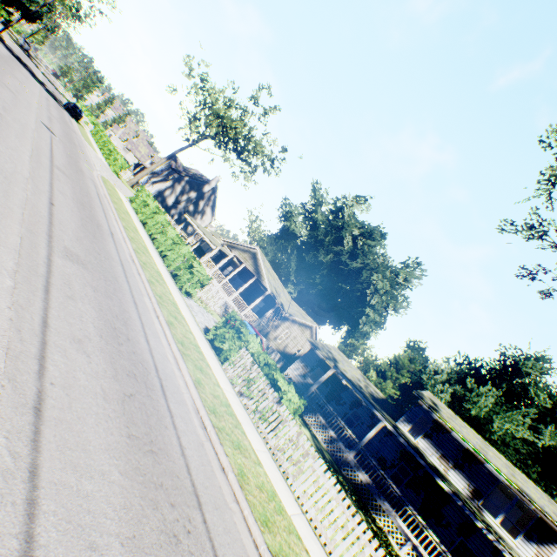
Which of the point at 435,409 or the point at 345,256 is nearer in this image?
the point at 435,409

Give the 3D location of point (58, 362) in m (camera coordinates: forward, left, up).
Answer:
(4.13, 3.26, -1.25)

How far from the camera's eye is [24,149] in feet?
33.0

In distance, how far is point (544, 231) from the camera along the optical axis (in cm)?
1106

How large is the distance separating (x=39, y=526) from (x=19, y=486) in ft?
1.36

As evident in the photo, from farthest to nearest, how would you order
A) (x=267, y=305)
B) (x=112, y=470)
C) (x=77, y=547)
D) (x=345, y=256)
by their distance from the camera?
1. (x=345, y=256)
2. (x=267, y=305)
3. (x=112, y=470)
4. (x=77, y=547)

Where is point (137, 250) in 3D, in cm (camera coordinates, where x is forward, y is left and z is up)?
(1346, 679, 137)

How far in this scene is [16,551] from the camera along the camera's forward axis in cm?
228

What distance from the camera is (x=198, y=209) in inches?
2046

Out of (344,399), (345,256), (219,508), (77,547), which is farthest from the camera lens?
(345,256)

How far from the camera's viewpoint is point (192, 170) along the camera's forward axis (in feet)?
183

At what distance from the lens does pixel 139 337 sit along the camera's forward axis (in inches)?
279

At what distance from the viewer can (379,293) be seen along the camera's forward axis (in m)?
52.3

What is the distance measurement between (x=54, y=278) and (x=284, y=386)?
742 cm

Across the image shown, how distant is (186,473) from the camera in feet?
15.8

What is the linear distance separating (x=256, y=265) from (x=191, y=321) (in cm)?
1658

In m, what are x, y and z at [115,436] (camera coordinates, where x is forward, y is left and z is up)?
(4.04, 2.36, -2.29)

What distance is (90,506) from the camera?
9.92ft

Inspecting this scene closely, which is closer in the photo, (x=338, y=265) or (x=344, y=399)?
(x=344, y=399)

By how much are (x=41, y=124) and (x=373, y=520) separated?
1155 inches

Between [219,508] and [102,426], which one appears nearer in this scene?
[102,426]

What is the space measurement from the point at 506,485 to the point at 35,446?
1056 inches

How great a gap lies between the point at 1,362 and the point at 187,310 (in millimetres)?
10033
